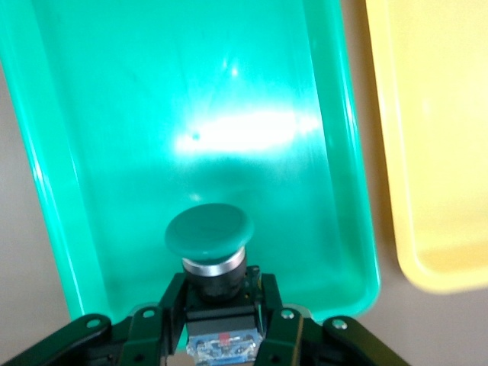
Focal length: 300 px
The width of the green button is 40 mm.
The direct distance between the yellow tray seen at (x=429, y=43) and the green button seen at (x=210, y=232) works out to 243 mm.
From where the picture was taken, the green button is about 132 mm away.
